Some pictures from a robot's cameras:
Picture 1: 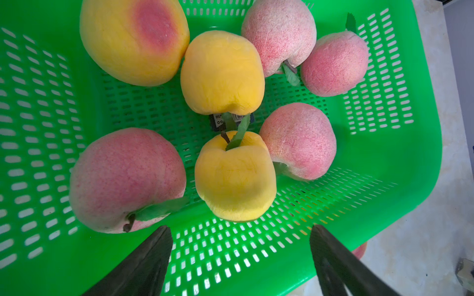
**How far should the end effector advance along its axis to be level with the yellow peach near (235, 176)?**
30mm

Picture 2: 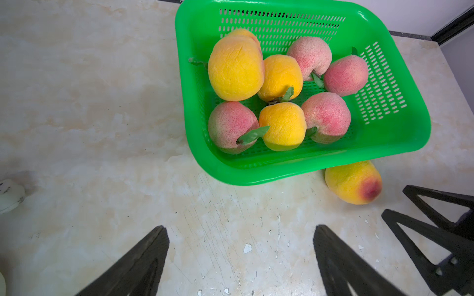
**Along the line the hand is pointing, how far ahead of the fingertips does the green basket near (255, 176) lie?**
81mm

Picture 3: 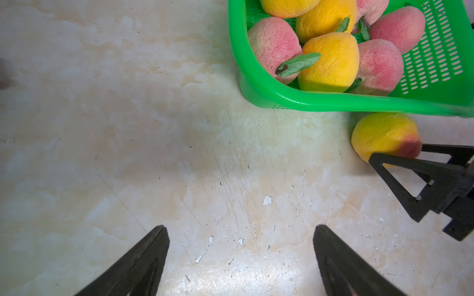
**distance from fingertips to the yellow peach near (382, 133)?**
240mm

